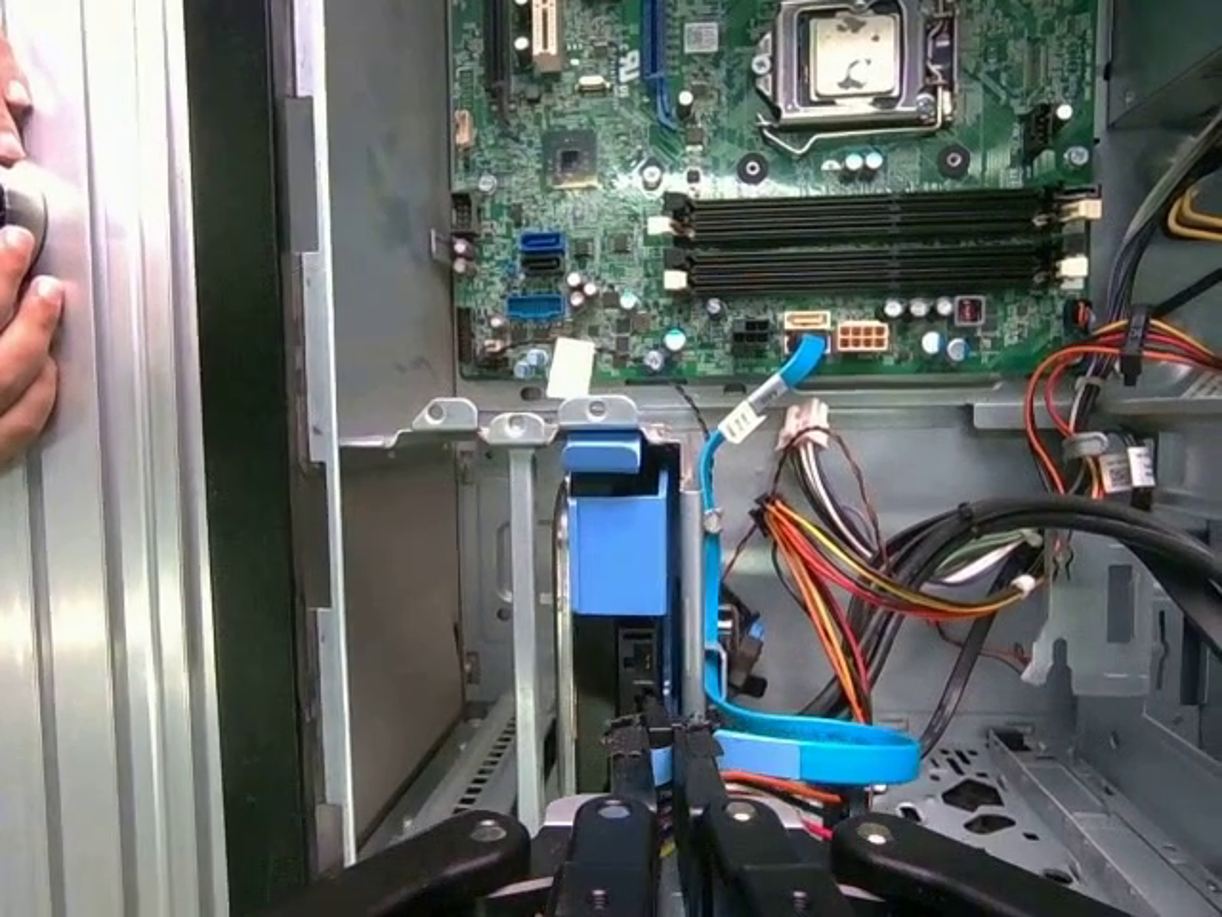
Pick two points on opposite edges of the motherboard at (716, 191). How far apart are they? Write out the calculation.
Physical size: about 24.2 cm
Edge pixels: (453, 191), (1096, 191)
Size in pixels = 1096 - 453 = 643 px
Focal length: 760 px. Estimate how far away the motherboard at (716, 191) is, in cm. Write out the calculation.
Distance from the camera = focal length * physical size / size in pixels = 760 * 24.2 / 643 = 28.6 cm
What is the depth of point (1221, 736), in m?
0.282
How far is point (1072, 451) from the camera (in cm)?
26.4
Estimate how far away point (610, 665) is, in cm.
17.4
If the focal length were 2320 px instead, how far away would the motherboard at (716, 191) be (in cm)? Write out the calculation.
Distance from the camera = focal length * physical size / size in pixels = 2320 * 24.2 / 643 = 87.3 cm
